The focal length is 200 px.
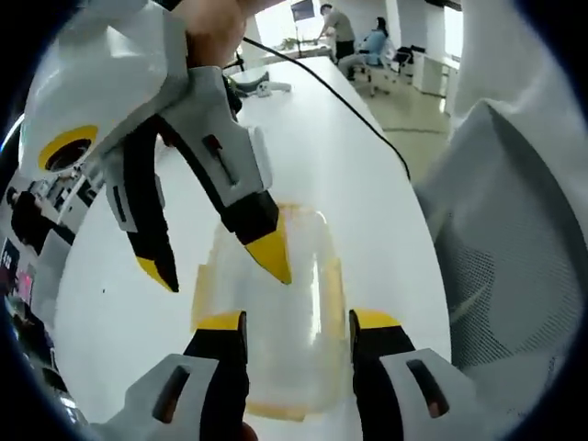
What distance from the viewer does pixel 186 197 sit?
13.12 inches

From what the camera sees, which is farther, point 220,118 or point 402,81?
point 402,81

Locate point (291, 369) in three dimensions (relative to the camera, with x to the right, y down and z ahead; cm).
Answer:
(-0.7, 14.7, 15.3)

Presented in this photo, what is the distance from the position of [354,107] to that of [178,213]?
480 mm

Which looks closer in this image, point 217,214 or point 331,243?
point 331,243

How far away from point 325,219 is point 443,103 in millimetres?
3516

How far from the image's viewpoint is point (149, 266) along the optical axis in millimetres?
111

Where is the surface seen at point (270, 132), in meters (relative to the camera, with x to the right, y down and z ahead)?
(-0.065, -0.205, 0.414)

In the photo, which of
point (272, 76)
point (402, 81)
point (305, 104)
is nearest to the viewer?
point (305, 104)

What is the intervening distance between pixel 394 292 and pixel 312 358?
10.9 cm

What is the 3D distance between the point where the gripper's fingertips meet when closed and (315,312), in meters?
0.08

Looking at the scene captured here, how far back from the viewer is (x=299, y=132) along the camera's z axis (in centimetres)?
39.1

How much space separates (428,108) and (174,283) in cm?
310.4

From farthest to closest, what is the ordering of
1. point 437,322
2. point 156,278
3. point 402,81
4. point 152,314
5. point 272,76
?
point 402,81 > point 272,76 > point 152,314 > point 437,322 > point 156,278

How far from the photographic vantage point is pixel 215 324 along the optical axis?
3.08 inches

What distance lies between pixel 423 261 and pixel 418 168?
4.866ft

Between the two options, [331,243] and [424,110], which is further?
[424,110]

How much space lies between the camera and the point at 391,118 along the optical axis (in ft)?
5.92

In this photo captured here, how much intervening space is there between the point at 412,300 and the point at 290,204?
200 millimetres

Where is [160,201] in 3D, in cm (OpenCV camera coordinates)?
(-9.5, -1.4, 10.9)

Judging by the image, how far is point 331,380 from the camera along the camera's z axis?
5.51 inches

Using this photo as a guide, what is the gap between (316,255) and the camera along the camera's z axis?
0.22 m

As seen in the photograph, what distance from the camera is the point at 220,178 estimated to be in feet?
0.26

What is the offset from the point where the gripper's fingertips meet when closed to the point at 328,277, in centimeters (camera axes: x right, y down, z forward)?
(3.5, 1.1, 8.0)

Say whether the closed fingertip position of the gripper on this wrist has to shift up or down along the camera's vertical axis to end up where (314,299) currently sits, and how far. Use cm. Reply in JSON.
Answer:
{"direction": "down", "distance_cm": 3.1}

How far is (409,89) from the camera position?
2.43 meters

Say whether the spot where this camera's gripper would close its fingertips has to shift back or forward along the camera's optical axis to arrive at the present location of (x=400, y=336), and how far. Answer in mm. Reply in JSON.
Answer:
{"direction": "back", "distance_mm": 58}
